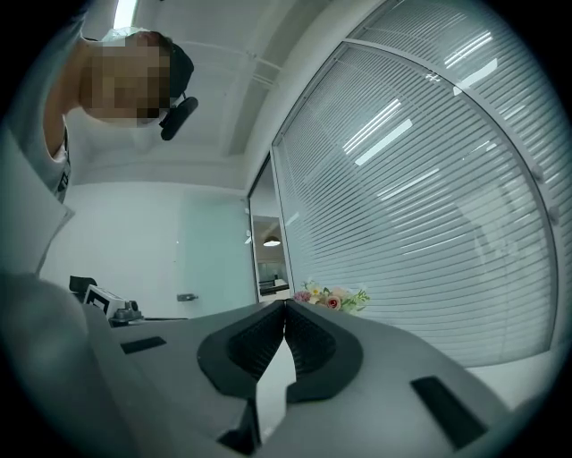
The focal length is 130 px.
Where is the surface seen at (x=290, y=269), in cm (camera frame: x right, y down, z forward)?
(2.3, 26.5, 86.7)

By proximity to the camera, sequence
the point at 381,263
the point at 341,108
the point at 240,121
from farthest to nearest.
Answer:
1. the point at 240,121
2. the point at 341,108
3. the point at 381,263

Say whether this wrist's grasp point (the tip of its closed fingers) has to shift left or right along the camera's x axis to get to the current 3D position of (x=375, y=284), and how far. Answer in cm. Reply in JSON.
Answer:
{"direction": "right", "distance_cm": 33.3}

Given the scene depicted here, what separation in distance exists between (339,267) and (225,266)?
4.531 ft

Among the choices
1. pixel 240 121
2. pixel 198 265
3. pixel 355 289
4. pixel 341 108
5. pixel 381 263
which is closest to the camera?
pixel 381 263

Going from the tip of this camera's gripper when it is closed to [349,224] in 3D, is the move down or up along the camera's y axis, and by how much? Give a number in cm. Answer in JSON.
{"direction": "up", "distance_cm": 7.3}

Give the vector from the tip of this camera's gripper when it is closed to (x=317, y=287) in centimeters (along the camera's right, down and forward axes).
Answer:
(8.8, 9.7, 22.1)

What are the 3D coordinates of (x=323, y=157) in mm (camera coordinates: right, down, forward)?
(205, -403, 689)

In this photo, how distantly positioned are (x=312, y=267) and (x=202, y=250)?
135.3cm

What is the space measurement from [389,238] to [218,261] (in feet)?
5.372

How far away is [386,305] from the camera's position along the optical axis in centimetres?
37.1

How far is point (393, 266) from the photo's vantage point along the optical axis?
37.3cm

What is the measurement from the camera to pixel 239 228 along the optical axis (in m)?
1.777

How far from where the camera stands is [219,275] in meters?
1.442

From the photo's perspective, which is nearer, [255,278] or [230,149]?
[255,278]

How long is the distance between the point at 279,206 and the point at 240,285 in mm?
1109

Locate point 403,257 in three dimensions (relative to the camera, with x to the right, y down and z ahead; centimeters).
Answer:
(37.6, 8.8, 34.8)

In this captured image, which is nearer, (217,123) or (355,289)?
(355,289)

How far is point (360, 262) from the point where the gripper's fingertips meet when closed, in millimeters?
490

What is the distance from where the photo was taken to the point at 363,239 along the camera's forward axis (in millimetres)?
484

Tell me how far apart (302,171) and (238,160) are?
2.120 metres

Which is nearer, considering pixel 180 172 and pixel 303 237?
pixel 303 237

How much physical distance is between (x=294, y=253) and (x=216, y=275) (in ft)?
3.608

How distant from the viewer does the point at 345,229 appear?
558mm

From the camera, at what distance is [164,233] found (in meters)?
1.272

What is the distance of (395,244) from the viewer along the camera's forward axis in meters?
0.375

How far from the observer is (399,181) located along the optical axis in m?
0.366
